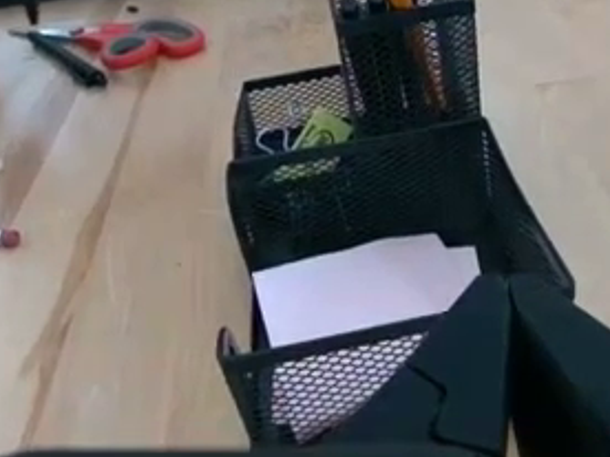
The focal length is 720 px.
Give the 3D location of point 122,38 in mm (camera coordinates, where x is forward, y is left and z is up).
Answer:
(524, 125, 134)

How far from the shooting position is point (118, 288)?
32.0cm

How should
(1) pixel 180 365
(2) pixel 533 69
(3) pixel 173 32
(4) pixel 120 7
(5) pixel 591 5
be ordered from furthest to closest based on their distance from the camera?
(4) pixel 120 7 > (3) pixel 173 32 > (5) pixel 591 5 > (2) pixel 533 69 > (1) pixel 180 365

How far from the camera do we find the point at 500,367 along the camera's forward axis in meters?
0.07

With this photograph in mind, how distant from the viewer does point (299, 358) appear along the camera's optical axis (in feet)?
0.66

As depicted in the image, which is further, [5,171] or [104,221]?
[5,171]

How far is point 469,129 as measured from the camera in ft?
0.88

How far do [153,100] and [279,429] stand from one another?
0.947 feet

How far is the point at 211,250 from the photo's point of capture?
12.91 inches

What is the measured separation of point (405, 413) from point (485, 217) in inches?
9.13

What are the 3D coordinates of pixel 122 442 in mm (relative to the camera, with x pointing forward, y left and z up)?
(255, 58, -70)

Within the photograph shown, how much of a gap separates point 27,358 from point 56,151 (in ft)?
0.54

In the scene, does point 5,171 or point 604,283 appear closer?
point 604,283

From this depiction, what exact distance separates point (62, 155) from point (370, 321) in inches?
9.74

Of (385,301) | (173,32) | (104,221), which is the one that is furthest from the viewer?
(173,32)

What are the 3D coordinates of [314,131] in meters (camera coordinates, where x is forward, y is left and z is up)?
(0.332, -0.006, 0.045)

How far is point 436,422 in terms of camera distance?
0.06 m

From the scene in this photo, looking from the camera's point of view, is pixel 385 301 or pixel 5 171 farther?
pixel 5 171

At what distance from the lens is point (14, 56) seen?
0.56 metres

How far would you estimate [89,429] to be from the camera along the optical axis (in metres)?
0.26

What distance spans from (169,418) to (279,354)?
0.07m

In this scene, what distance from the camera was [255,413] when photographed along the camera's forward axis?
0.21m

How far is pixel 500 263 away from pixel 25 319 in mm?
192
